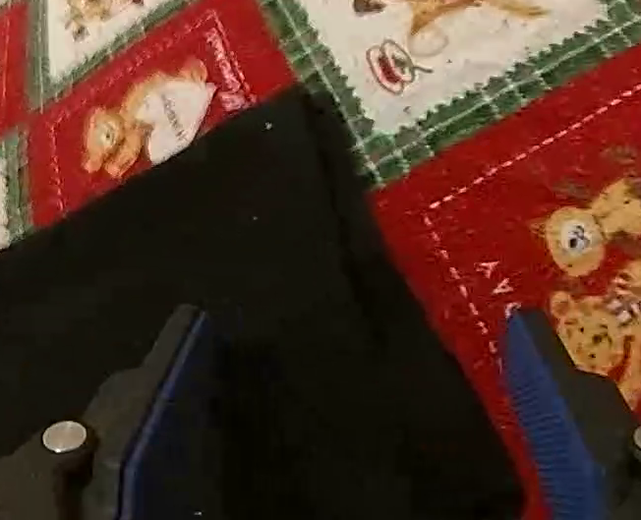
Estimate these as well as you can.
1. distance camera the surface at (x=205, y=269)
About 15.2 centimetres.
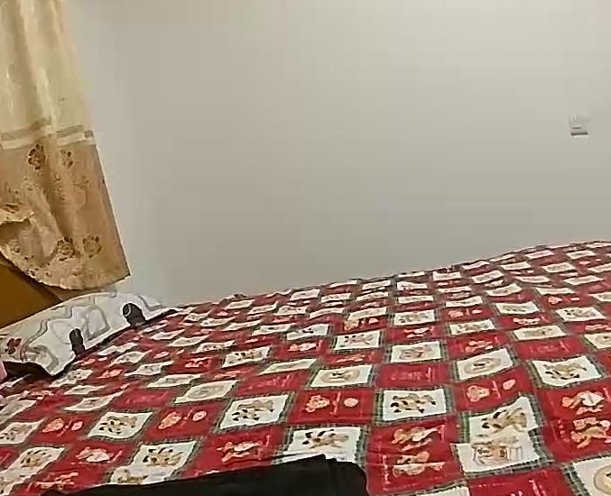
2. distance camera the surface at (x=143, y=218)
About 248.5 centimetres.
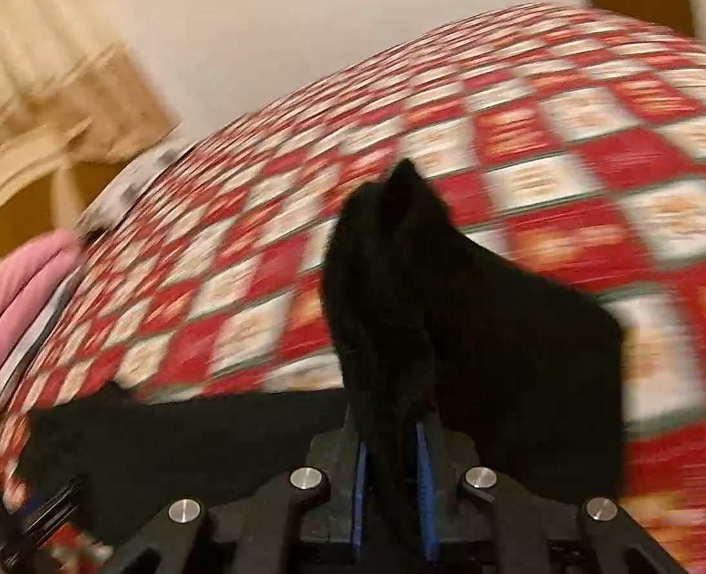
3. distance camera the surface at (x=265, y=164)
About 75.9 centimetres.
